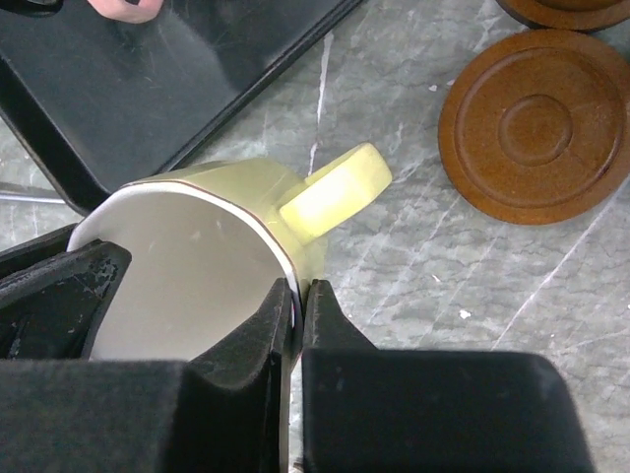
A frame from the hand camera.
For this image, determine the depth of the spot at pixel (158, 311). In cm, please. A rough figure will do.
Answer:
17 cm
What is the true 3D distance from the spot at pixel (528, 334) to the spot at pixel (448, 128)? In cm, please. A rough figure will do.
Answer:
14 cm
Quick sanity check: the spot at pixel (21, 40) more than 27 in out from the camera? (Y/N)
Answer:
N
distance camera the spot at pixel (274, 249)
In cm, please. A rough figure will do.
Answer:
13 cm
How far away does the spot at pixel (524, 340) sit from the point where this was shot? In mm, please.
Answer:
273 mm
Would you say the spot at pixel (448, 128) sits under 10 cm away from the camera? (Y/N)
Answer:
N
